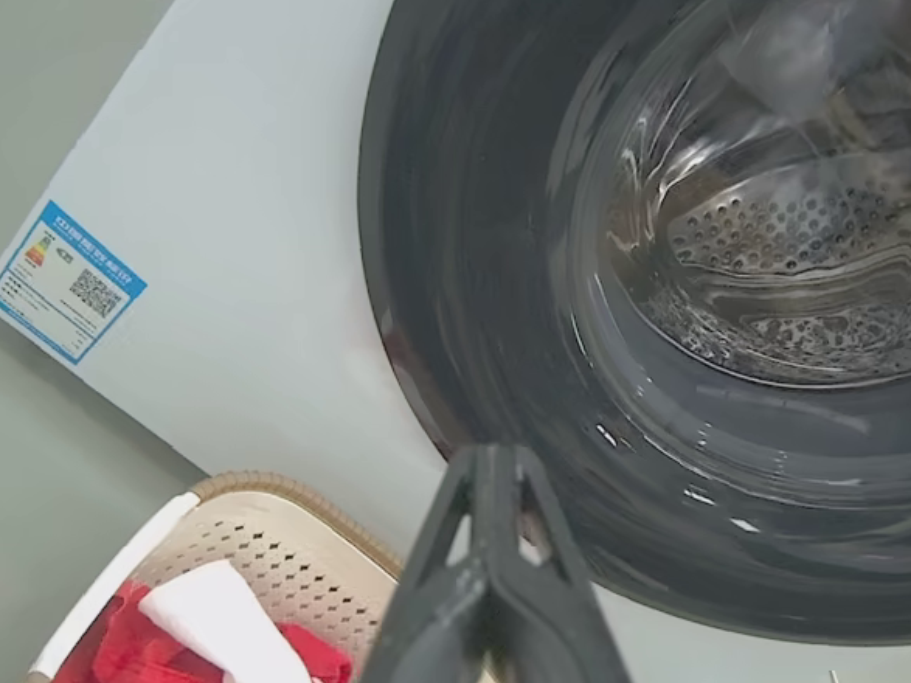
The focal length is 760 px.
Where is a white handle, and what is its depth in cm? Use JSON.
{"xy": [180, 505], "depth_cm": 40.2}
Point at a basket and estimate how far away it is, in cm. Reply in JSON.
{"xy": [250, 520], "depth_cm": 45.9}
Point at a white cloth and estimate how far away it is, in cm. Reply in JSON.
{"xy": [202, 606], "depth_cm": 44.1}
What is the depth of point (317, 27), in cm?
34.4
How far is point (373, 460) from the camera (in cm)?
51.2
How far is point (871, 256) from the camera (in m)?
0.396
